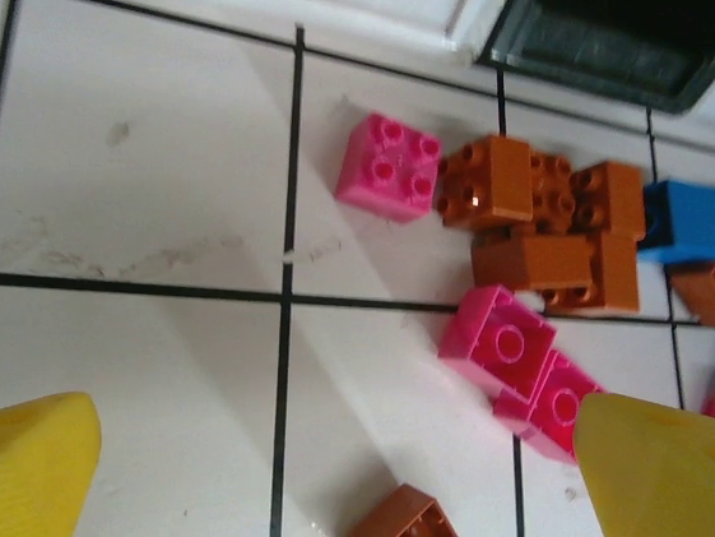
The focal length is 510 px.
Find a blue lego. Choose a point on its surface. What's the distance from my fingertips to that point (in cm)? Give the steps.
Where the fingertips would meet: pixel (335, 417), depth ≈ 9.4 cm
Blue lego: pixel (688, 214), depth ≈ 22.1 cm
Forward = object depth - fingertip depth = 22.1 - 9.4 = 12.7 cm
Right of the fingertips ≈ 15.8 cm
Down from the fingertips ≈ -4.3 cm
Distance = √(forward² + right² + down²) = √(12.7² + 15.8² + (-4.3)²) = 20.7 cm
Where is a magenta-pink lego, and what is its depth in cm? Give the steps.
Pixel: (388, 179)
Opposite edges: (345, 154), (434, 184)
Apparent size = √((434 - 345)² + (184 - 154)²) = 94 px
Actual size ≈ 3.6 cm
Distance = focal length · actual size / apparent size = 510 · 3.6 / 94 = 19.5 cm
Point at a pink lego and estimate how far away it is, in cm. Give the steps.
Pixel: (543, 421)
Opposite edges: (526, 441), (585, 374)
Apparent size = √((585 - 526)² + (441 - 374)²) = 89 px
Actual size ≈ 3.4 cm
Distance = focal length · actual size / apparent size = 510 · 3.4 / 89 = 19.5 cm
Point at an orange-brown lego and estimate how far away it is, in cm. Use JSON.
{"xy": [408, 512], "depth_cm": 16.1}
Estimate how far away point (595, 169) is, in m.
0.21
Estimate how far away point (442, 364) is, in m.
0.20
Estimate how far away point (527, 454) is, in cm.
20.4
